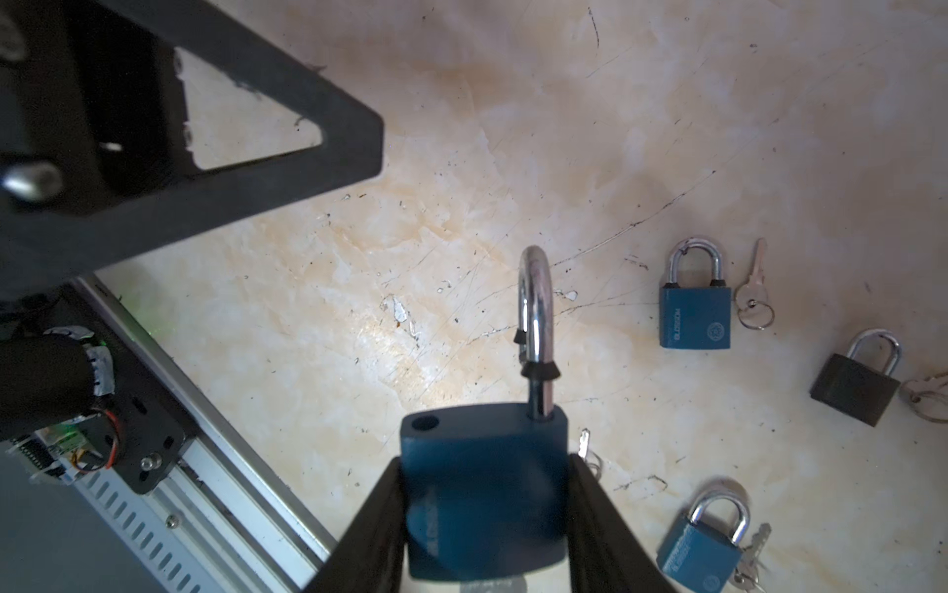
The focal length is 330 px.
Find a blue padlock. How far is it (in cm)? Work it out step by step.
Pixel: (485, 458)
Edges: (403, 421), (560, 408)
Size in pixels = sqrt((560 - 403)**2 + (421 - 408)**2) = 158 px
Real size ~ 4.3 cm
Depth = focal length * real size / size in pixels = 330 * 4.3 / 158 = 9.0 cm
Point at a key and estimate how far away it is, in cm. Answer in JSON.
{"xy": [745, 573], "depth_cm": 21.1}
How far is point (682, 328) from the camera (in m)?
0.20
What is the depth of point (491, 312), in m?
0.23
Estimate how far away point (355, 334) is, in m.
0.24
